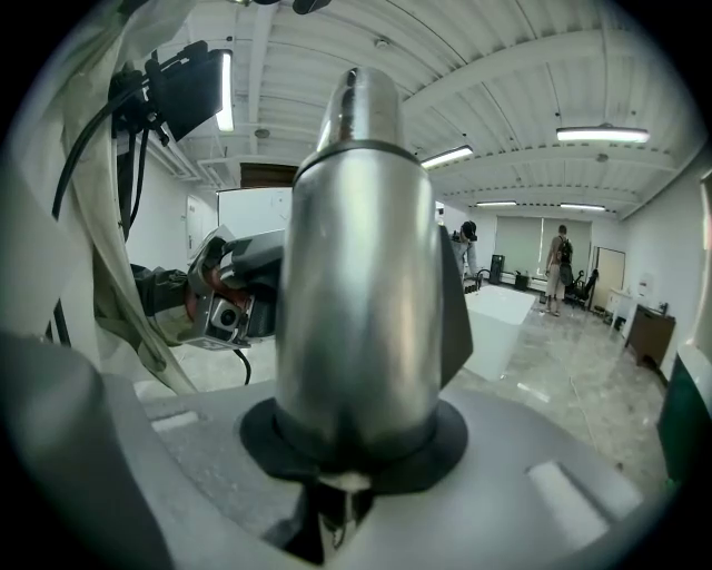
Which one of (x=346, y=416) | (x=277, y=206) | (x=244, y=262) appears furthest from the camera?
(x=277, y=206)

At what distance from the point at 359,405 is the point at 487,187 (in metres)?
5.529

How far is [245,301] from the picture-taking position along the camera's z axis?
0.599 ft

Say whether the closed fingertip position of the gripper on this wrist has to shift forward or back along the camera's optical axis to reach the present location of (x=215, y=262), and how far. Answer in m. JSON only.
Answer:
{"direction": "forward", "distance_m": 0.067}

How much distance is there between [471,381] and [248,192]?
278.0 cm

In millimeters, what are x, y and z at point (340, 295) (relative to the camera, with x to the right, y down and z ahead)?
(-5, 3, 52)

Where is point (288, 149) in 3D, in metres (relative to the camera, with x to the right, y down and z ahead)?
(-1.221, -2.377, 2.362)

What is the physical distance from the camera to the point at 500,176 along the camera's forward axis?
2.684 m

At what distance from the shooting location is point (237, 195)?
1446mm

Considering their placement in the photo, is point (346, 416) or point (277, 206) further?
point (277, 206)

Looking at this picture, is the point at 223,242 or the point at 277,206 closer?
the point at 223,242

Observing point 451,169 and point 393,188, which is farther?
point 451,169

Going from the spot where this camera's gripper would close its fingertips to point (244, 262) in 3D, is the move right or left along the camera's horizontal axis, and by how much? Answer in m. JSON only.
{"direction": "left", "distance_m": 0.109}

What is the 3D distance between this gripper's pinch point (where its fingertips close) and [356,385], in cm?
6.1

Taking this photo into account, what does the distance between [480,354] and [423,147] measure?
10.544 ft

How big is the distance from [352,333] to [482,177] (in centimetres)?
483.7

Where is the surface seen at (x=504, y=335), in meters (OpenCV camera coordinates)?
(1.096, 0.383, 0.991)

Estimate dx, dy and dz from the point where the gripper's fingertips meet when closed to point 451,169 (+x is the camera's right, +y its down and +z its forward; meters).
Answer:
(1.967, -2.472, 2.755)

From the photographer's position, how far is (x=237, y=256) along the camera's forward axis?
15.1 cm

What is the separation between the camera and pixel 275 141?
7.082 ft

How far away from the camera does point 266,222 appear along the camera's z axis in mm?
1609

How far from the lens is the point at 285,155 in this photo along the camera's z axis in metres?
2.373

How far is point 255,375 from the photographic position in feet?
3.717

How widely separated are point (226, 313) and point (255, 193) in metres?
1.932

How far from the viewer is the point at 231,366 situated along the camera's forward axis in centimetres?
118.7

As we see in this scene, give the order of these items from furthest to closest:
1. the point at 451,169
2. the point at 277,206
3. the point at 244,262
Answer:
the point at 451,169 → the point at 277,206 → the point at 244,262

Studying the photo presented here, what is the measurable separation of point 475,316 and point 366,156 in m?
1.522
